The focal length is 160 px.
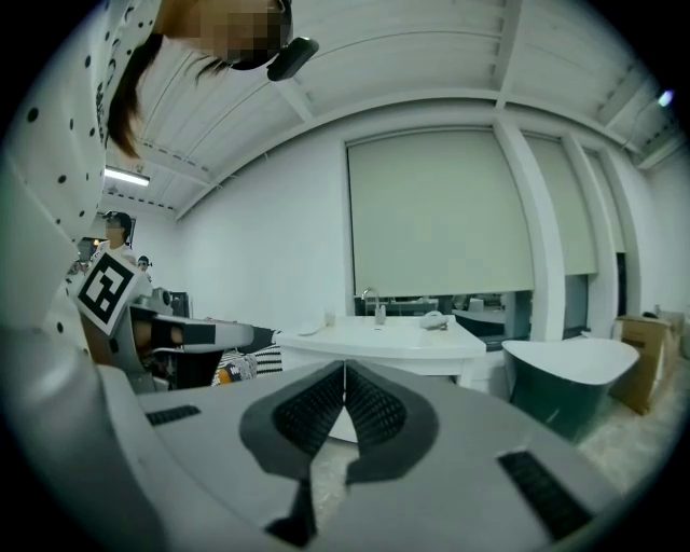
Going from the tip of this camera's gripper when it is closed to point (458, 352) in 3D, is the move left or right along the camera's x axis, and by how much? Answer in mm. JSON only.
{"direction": "right", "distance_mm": 446}

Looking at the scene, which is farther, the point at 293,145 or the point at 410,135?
the point at 293,145

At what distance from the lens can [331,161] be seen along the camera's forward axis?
4.361 feet

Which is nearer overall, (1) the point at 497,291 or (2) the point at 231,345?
(2) the point at 231,345

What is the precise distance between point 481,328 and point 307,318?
1.858 m

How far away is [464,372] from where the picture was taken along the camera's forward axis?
1.804ft

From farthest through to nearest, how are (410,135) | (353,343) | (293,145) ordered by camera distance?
(293,145) > (410,135) > (353,343)

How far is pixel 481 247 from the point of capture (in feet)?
3.487

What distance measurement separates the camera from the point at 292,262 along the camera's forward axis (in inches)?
55.39

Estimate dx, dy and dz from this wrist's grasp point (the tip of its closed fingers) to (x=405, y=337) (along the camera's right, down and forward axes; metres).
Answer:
(0.321, 0.266, 0.710)

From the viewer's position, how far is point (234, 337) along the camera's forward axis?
14.0cm

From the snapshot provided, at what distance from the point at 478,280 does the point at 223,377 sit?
189.5 cm

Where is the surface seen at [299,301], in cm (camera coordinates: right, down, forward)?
(-41.6, 19.8, 136.9)

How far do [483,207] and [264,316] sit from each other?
2.223 meters

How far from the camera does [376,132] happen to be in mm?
1296

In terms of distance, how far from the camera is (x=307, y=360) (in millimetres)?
790

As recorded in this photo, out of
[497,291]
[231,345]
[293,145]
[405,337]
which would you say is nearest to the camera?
[231,345]

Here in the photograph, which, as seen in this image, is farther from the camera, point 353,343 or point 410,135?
point 410,135

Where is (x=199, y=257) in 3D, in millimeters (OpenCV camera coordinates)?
(-2330, -339, 2050)

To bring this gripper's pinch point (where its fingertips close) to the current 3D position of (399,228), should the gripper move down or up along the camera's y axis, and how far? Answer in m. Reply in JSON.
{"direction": "up", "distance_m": 0.472}

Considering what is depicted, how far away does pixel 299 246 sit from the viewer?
1.390 meters

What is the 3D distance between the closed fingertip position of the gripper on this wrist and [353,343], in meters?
0.662

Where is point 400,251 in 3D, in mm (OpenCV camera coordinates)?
(433, -217, 1277)

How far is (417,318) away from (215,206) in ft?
9.856

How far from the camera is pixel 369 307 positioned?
1900 mm

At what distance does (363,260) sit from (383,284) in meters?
0.260

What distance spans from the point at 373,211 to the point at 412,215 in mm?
333
